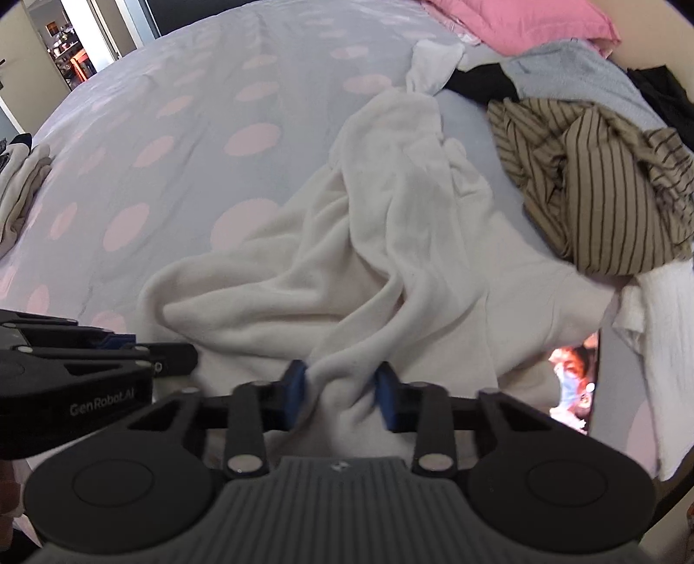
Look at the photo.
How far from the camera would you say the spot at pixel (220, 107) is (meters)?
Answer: roughly 0.433 m
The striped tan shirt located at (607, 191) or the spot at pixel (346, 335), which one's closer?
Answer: the spot at pixel (346, 335)
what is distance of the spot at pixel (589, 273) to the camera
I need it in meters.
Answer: roughly 0.209 m
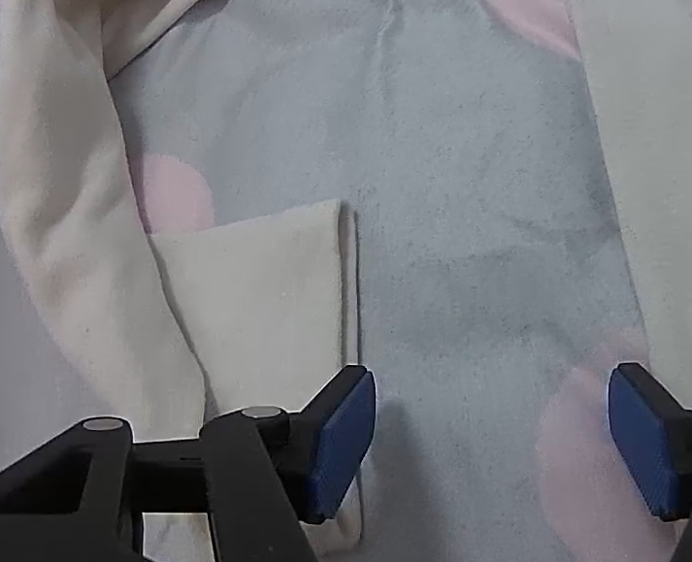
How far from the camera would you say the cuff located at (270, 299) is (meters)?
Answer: roughly 0.211 m
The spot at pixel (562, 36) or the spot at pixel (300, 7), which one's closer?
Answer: the spot at pixel (562, 36)
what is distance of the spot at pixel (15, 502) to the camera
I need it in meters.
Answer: roughly 0.086 m
